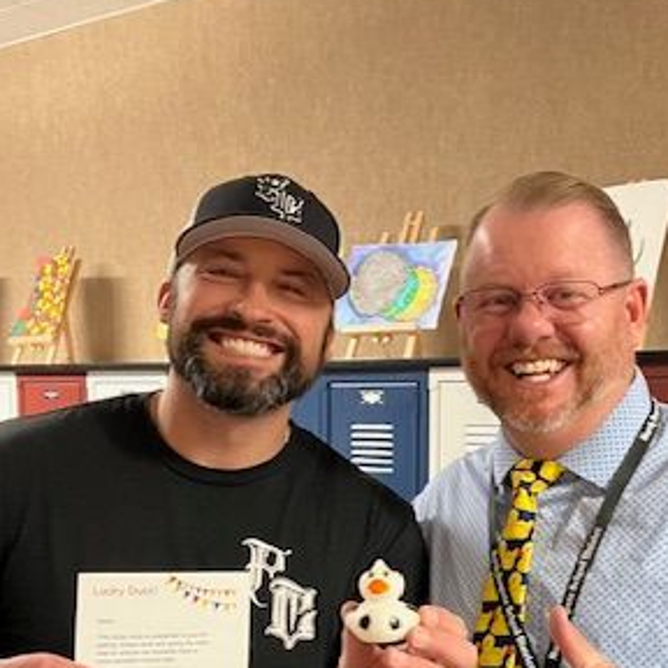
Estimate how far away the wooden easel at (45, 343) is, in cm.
515.6
